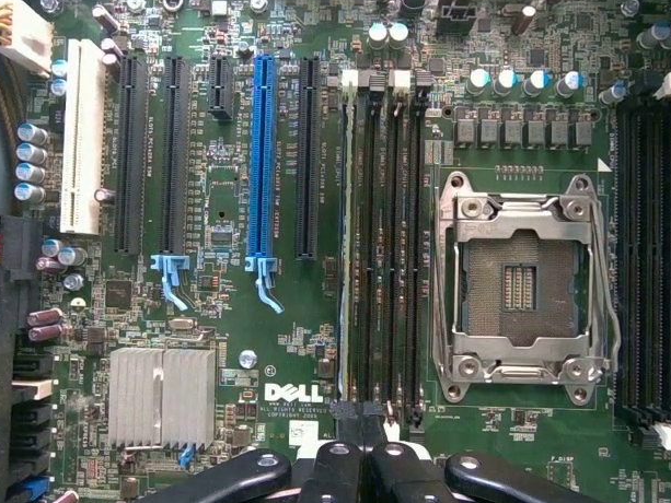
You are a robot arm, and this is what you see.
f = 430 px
[request] Give the depth of the empty processor socket located at x=523, y=272 relative to the camera. Answer in a sentence.
[reply] The empty processor socket located at x=523, y=272 has a depth from the camera of 0.19 m.
[request] Say the depth of the ram located at x=345, y=240. Answer in a sentence.
[reply] The distance between the lens and the ram located at x=345, y=240 is 0.19 m.
[request] Please report the distance between the lens and the spot at x=188, y=378. Answer in a sentence.
[reply] The camera sees the spot at x=188, y=378 at a depth of 0.19 m.
[request] Tell me if the spot at x=587, y=16 is beyond 0.4 m from the camera. (yes/no)
[reply] No
[request] How far away does the spot at x=164, y=24 sit from the point where this was shot? Answer in a sentence.
[reply] Looking through the camera, the spot at x=164, y=24 is about 0.20 m away.
